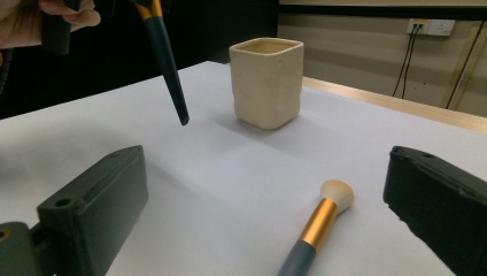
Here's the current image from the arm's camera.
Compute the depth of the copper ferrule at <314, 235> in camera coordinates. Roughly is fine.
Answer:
About 19 cm from the camera.
